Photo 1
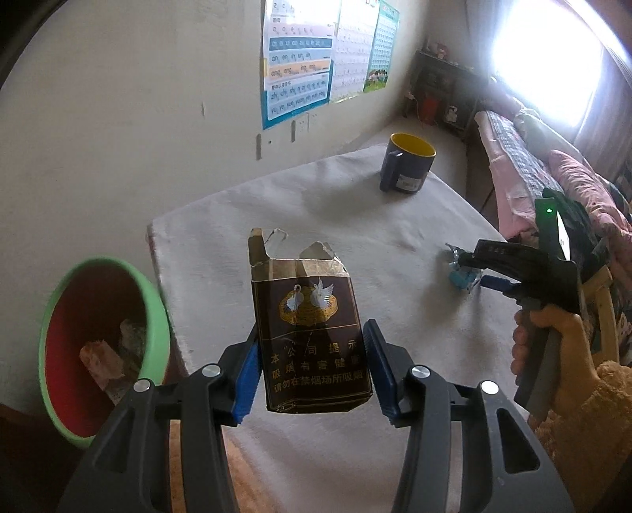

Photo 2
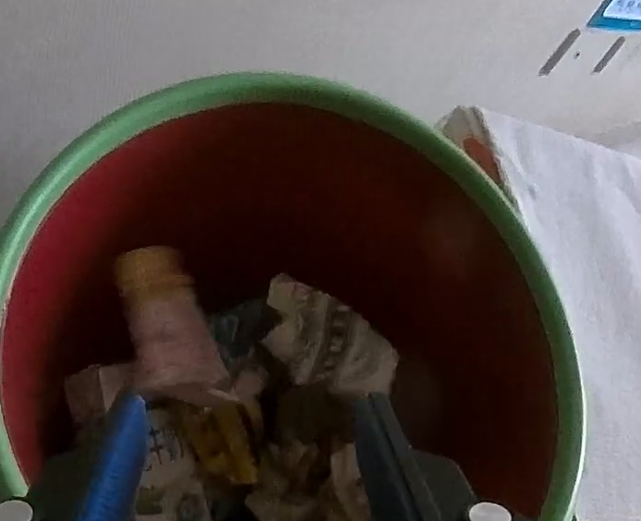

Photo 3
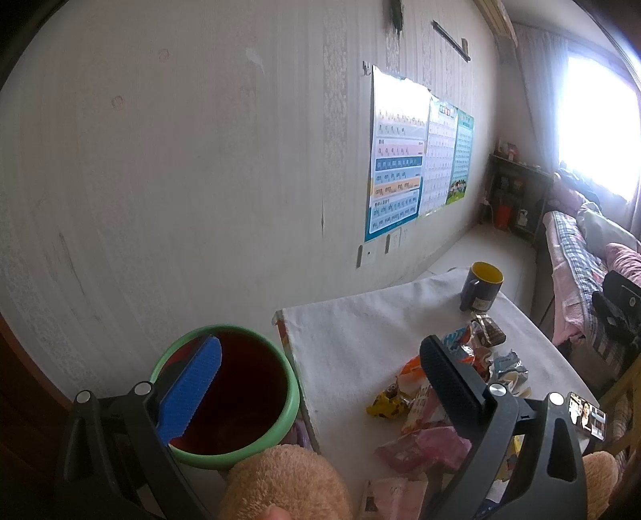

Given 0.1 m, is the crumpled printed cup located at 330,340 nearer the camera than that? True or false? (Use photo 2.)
false
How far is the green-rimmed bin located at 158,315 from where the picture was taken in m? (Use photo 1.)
approximately 0.209 m
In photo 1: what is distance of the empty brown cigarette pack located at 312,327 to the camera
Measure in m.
approximately 0.102 m
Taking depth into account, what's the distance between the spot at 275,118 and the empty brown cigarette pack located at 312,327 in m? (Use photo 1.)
approximately 0.714 m
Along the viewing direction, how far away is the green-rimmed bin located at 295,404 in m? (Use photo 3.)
approximately 0.286 m
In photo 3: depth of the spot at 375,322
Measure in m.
approximately 0.449 m
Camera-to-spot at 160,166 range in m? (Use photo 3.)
approximately 0.324 m
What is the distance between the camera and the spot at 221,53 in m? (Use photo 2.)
approximately 0.383 m
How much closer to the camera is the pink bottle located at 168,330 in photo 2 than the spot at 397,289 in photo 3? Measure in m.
0.265 m
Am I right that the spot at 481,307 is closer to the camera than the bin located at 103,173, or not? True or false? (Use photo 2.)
false
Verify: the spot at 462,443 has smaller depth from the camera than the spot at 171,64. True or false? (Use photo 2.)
true
